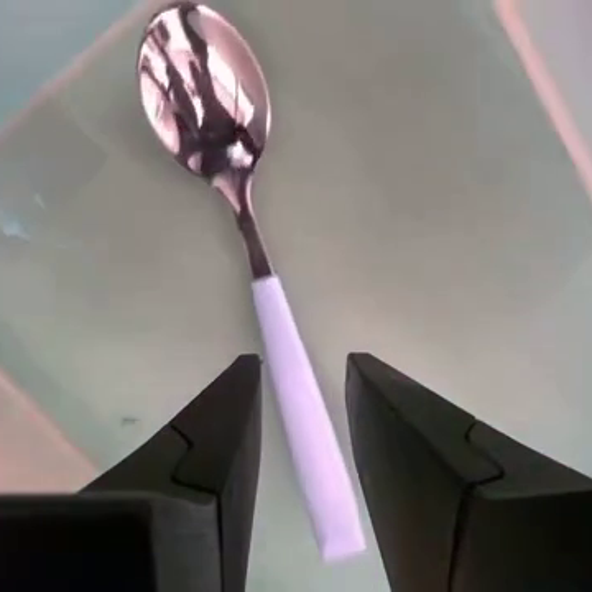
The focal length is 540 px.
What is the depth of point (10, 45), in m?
0.13
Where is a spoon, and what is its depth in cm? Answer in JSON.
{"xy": [203, 83], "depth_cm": 12.0}
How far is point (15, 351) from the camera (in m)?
0.16
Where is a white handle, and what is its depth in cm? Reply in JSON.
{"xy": [329, 499], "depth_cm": 15.5}
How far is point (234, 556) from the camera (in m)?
0.07
